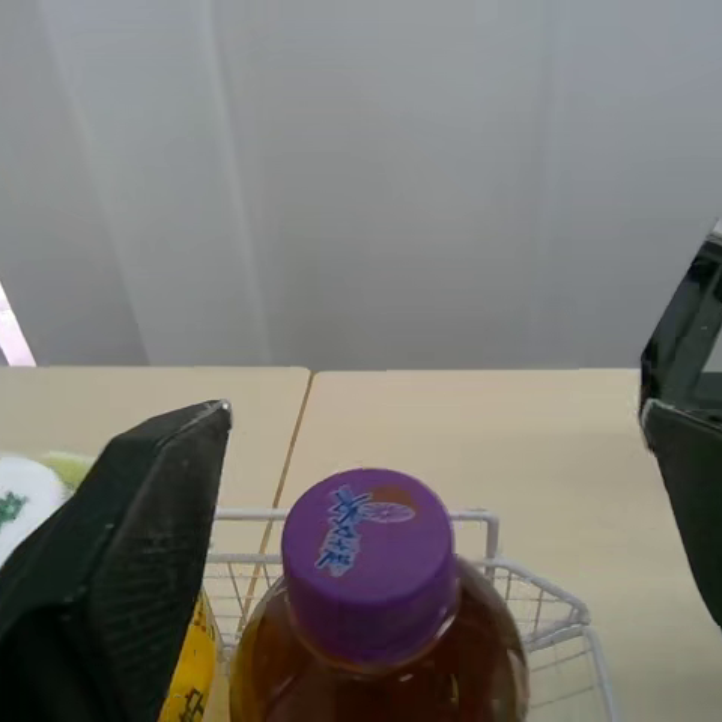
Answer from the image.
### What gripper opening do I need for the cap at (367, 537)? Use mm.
approximately 27 millimeters

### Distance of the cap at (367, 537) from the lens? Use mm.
approximately 96 millimeters

